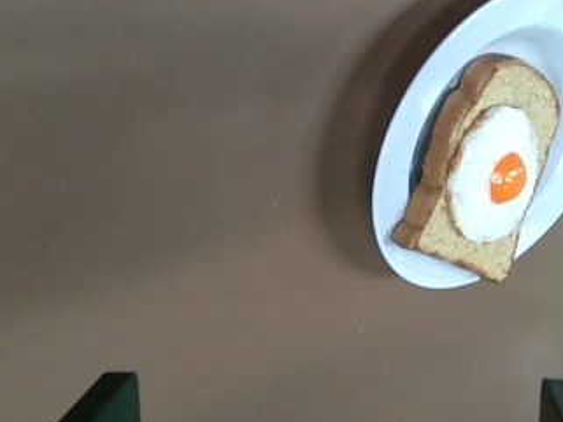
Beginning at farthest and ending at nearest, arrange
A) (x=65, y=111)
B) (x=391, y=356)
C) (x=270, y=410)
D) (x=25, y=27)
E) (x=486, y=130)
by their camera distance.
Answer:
(x=391, y=356) > (x=270, y=410) > (x=486, y=130) > (x=65, y=111) > (x=25, y=27)

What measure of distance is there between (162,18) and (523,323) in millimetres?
472

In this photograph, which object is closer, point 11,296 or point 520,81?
point 11,296

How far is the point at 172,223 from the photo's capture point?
0.37 m

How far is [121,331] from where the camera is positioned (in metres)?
0.39

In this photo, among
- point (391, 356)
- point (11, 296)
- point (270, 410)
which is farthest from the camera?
point (391, 356)

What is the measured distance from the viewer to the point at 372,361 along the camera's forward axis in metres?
0.53

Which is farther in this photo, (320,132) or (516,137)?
(516,137)

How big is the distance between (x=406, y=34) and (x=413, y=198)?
0.325 feet

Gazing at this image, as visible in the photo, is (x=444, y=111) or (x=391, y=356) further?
(x=391, y=356)

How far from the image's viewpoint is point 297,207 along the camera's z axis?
1.337 feet

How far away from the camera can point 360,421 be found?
22.17 inches

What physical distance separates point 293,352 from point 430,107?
197 mm

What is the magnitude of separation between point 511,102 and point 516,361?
339 mm

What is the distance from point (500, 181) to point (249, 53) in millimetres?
182

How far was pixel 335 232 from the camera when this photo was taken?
436 millimetres

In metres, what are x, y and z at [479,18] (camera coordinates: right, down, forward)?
(0.108, -0.105, 0.354)

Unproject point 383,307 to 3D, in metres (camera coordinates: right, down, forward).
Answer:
(0.076, 0.071, 0.502)

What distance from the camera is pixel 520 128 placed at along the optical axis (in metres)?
0.42

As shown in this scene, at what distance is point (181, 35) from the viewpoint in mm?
316

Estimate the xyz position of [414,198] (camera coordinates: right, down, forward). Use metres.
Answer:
(0.081, -0.007, 0.408)

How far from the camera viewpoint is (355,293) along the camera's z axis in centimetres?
47.6

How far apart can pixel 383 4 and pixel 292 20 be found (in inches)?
2.25
